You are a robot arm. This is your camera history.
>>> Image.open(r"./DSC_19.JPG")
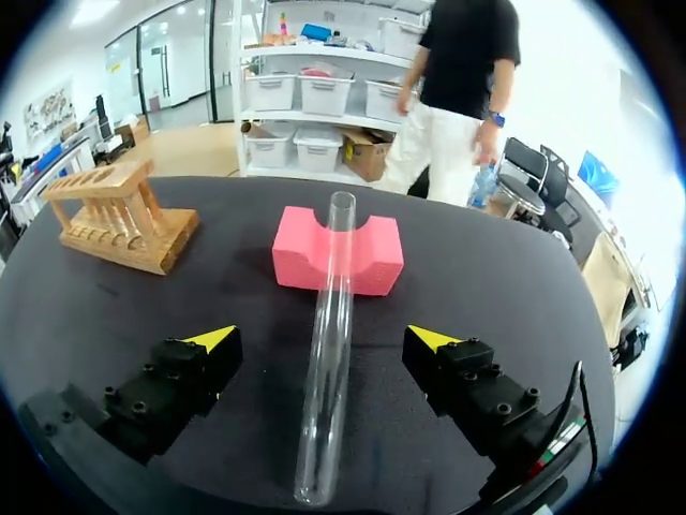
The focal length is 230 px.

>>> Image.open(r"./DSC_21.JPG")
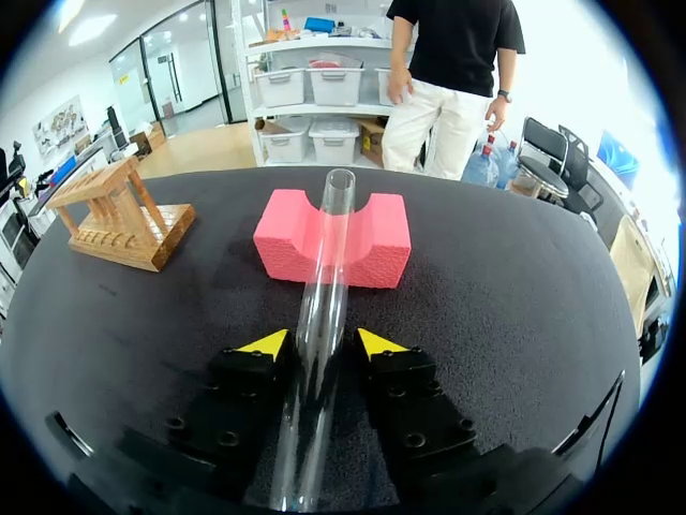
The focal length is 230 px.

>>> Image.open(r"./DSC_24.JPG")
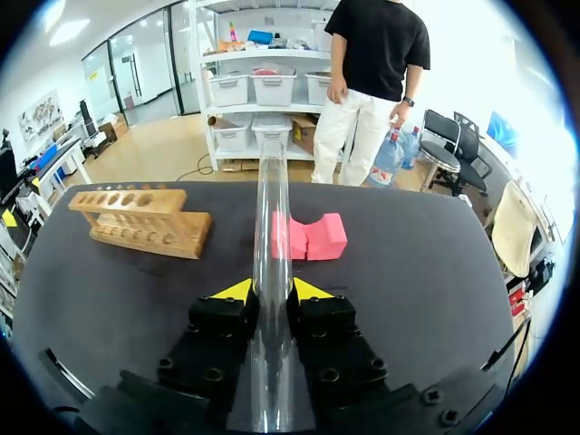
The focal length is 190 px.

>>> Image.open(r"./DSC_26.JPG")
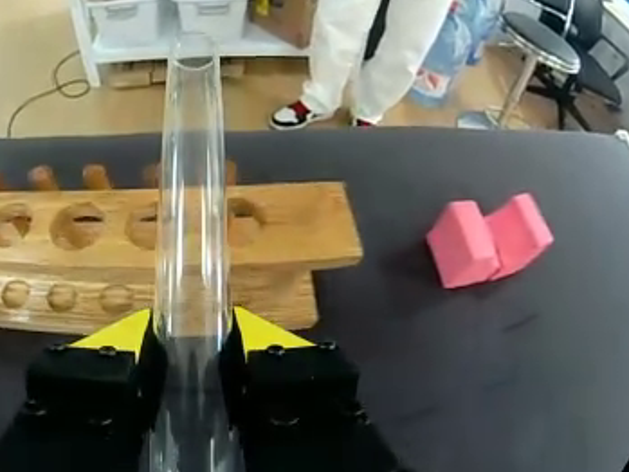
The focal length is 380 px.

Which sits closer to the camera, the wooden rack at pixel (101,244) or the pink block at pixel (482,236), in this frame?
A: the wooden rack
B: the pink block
A
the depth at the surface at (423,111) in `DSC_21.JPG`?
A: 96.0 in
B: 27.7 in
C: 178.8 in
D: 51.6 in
B
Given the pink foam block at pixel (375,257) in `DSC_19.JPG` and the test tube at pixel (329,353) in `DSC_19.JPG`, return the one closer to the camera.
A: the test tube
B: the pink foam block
A
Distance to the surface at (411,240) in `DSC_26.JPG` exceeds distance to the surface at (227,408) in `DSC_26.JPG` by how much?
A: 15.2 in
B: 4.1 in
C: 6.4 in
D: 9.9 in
C
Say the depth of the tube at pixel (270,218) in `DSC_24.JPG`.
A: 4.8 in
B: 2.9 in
A
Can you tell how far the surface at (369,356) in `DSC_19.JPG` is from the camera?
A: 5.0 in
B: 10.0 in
A
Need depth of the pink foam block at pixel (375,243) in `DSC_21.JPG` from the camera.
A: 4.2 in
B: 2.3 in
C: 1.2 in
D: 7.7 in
A
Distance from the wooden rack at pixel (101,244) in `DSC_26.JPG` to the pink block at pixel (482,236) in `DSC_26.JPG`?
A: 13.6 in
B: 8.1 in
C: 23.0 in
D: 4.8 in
B
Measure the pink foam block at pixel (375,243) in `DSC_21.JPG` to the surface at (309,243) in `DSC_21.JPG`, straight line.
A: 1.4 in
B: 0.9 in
A
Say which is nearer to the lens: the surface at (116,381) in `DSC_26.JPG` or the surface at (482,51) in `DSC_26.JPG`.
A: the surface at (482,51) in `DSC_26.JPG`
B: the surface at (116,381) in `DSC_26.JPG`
B
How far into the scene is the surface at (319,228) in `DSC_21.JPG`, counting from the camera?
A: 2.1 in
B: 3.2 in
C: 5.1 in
C
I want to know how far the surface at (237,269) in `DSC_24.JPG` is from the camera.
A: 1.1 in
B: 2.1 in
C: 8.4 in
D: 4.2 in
C
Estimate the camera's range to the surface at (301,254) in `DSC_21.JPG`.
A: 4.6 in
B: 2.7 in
A
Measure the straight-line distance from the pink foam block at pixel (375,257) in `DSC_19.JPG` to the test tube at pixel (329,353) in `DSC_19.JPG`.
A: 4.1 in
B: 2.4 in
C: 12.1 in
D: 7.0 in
B
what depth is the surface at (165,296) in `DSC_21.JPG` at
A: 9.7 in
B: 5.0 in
B
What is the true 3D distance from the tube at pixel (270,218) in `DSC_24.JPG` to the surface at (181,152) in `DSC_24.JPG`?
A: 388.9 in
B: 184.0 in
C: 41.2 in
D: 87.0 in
D
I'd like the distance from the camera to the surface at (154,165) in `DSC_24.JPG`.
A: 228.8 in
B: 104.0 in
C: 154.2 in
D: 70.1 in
D
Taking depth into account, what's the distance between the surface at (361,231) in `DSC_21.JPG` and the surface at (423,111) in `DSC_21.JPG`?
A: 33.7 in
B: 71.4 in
A
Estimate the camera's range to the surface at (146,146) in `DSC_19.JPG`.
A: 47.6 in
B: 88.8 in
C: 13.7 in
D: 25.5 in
B
